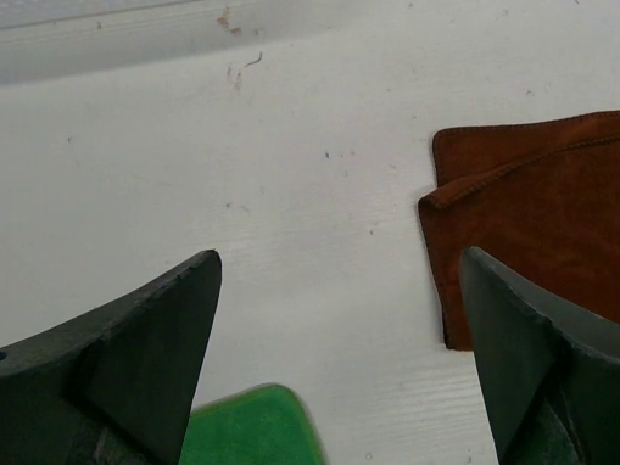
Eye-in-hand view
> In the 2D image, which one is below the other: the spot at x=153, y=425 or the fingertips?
the spot at x=153, y=425
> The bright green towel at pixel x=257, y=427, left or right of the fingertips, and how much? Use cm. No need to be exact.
left: 6 centimetres
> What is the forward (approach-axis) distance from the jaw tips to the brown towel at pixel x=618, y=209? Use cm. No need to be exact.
approx. 12 centimetres
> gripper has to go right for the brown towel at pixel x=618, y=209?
yes
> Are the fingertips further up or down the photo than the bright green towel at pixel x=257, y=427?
up
